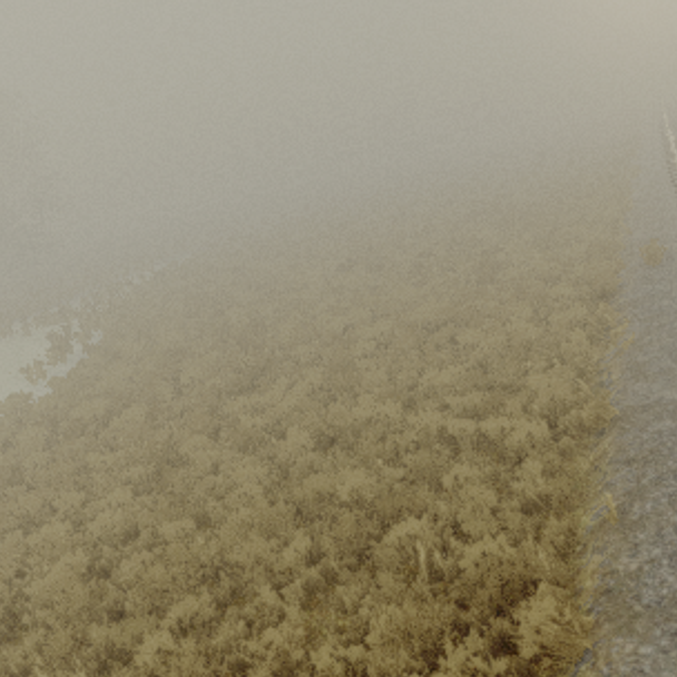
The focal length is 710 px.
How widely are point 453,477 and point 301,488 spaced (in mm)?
2227

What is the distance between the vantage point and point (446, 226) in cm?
2783

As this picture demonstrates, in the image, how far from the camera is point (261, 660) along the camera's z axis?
740 cm

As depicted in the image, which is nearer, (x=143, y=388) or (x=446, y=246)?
(x=143, y=388)

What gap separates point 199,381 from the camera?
56.1 feet

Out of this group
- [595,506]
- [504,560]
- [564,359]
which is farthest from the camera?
[564,359]

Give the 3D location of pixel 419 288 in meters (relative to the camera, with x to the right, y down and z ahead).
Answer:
(2.37, -1.42, 19.77)

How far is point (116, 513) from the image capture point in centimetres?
1111

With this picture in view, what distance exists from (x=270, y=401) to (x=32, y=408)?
7.09 meters

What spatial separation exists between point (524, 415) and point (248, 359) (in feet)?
26.1

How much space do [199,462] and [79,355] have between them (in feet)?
50.8

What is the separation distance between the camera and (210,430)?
13.7 meters

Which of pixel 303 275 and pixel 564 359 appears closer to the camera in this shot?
pixel 564 359

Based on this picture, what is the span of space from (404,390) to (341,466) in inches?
107

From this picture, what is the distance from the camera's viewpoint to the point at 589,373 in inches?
447

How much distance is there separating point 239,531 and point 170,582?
0.96 metres

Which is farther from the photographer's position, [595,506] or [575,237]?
[575,237]

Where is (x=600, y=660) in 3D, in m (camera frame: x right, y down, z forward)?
(2.11, 2.56, 5.52)

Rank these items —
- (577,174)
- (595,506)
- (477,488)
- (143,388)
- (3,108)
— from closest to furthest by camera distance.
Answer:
(595,506)
(477,488)
(143,388)
(577,174)
(3,108)
